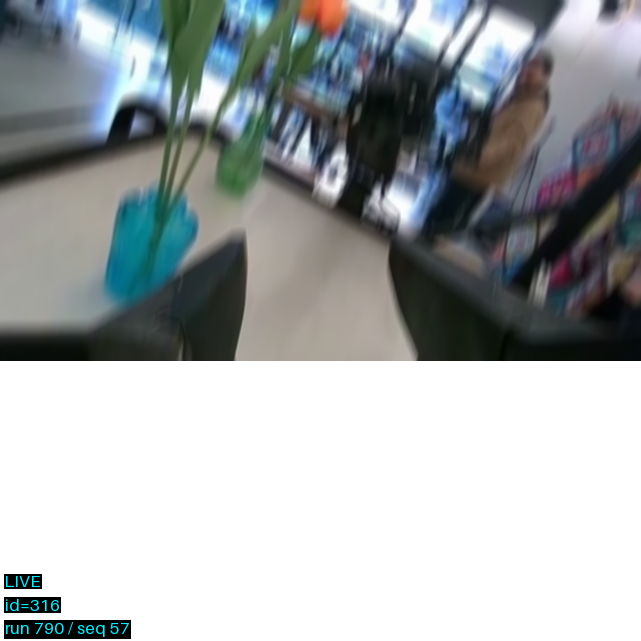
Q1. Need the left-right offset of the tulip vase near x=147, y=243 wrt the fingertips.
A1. That's 0.12 m to the left.

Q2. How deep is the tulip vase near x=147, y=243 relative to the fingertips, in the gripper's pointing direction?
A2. Around 0.17 m to go.

